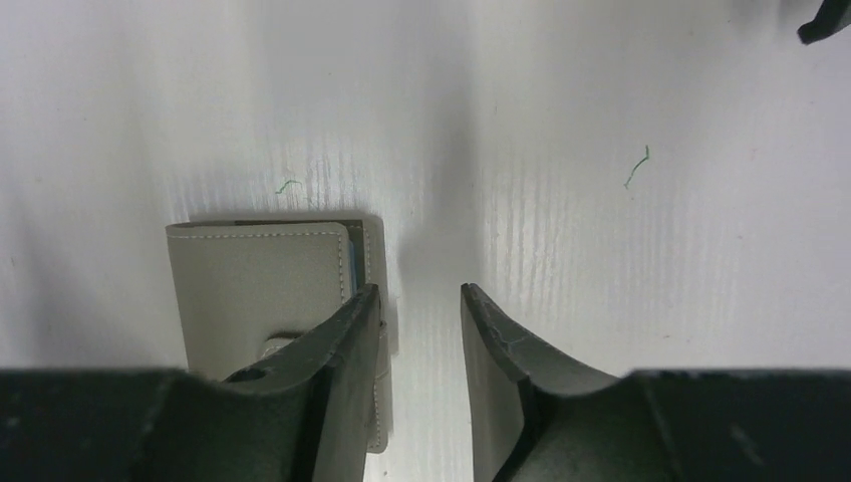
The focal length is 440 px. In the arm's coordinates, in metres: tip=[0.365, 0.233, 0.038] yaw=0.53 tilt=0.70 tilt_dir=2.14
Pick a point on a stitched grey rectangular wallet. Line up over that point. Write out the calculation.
Stitched grey rectangular wallet: at (267, 273)
Spot straight below the gripper: (421, 271)
Offset right in the image ≈ -0.061 m
Offset up in the image ≈ 0.000 m
Image right, in the arm's axes = (cos(yaw), sin(yaw)) = (cos(0.53), sin(0.53)) = (0.863, 0.506)
Image up, in the arm's axes = (-sin(yaw), cos(yaw)) = (-0.506, 0.863)
Move = offset right · image right + offset up · image up = -0.061 · (0.863, 0.506) + 0.000 · (-0.506, 0.863) = (-0.053, -0.031) m
Goal = tip + move = (0.365, 0.233) + (-0.053, -0.031) = (0.312, 0.202) m
Length of the move = √((-0.053)² + (-0.031)²) = 0.061 m
Lined up already (within 0.02 m)? 0.061 ≥ 0.02, so no
